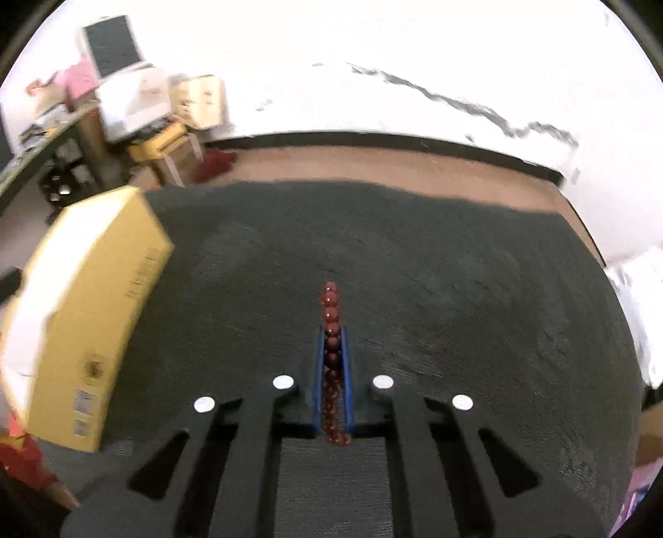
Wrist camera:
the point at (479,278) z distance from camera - 10 inches
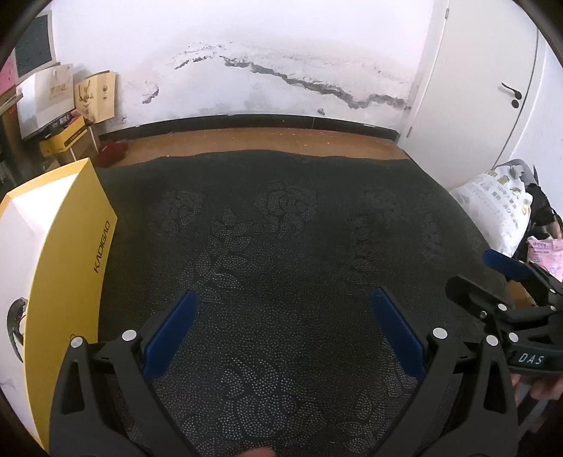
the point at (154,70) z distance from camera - 36 inches
